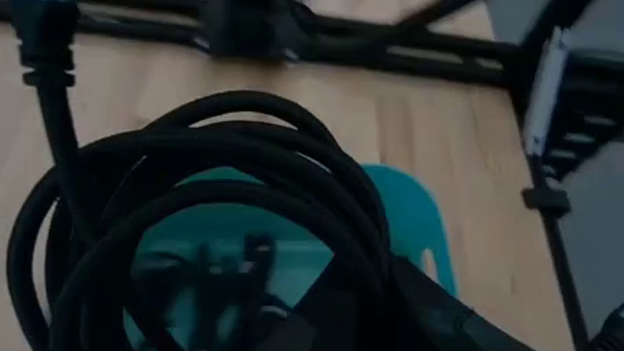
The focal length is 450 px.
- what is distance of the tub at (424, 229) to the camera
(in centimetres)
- ~37.2cm
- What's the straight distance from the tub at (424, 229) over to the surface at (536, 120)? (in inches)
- ~12.1in
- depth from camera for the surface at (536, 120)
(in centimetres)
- ~57.4cm
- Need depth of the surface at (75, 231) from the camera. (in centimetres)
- ~12.0cm
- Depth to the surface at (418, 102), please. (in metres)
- ~0.591m
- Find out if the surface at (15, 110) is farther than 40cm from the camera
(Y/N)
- Y
